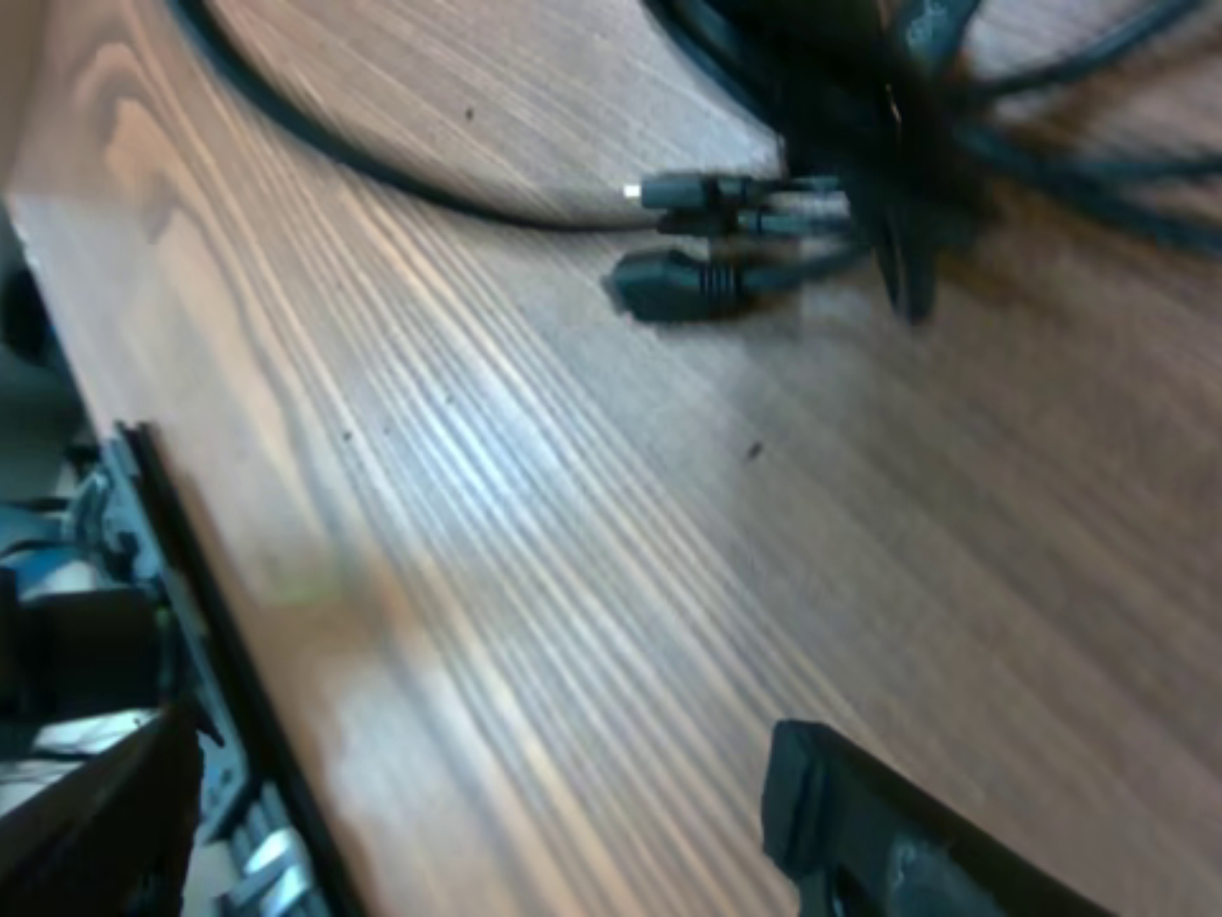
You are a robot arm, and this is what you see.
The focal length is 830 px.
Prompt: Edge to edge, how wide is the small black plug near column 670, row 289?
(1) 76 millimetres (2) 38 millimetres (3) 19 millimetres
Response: (3) 19 millimetres

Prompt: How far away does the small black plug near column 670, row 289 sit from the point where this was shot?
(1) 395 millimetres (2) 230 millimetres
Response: (2) 230 millimetres

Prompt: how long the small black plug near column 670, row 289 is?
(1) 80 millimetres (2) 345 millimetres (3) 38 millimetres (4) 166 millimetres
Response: (3) 38 millimetres

